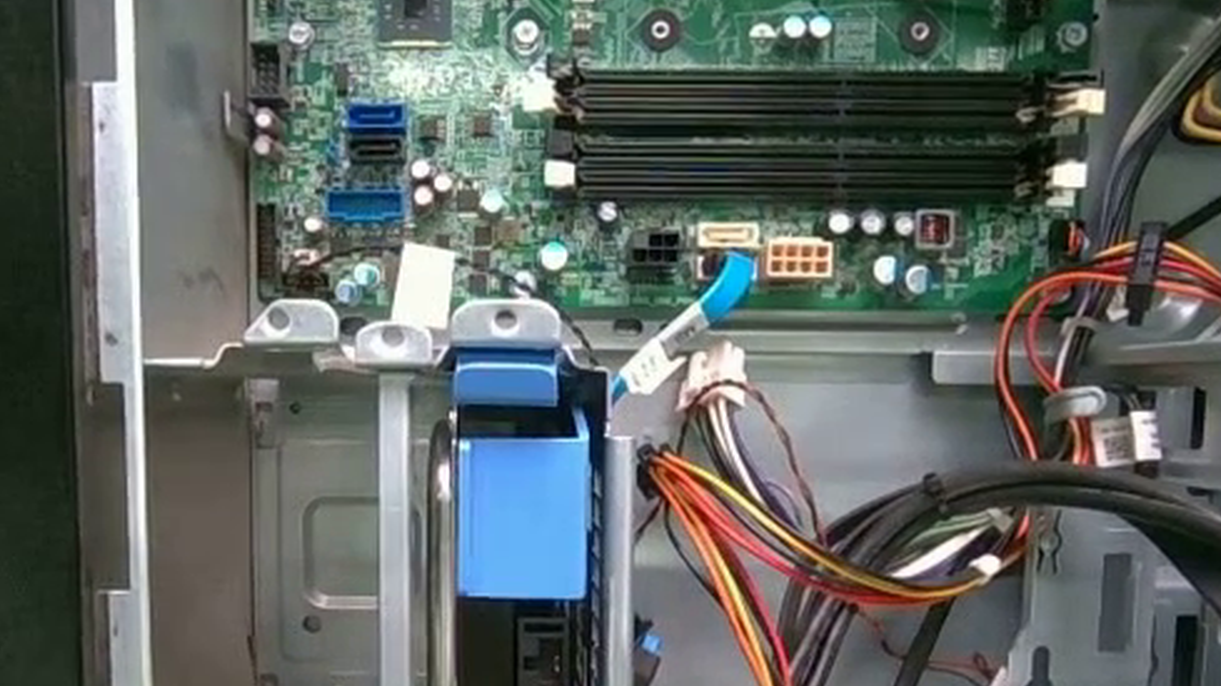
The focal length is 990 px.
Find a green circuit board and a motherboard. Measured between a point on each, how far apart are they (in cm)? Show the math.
Green circuit board: at (458, 53), depth ≈ 29.0 cm
Motherboard: at (585, 83), depth ≈ 28.3 cm
Offset across the image ≈ 3.9 cm
Depth offset = 29.0 - 28.3 = 0.7 cm
Total distance = sqrt(offset across the image^2 + depth offset^2) = sqrt(3.9^2 + 0.7^2) = 4.0 cm
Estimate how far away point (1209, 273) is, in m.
0.25
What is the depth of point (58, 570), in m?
0.15
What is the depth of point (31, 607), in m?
0.15
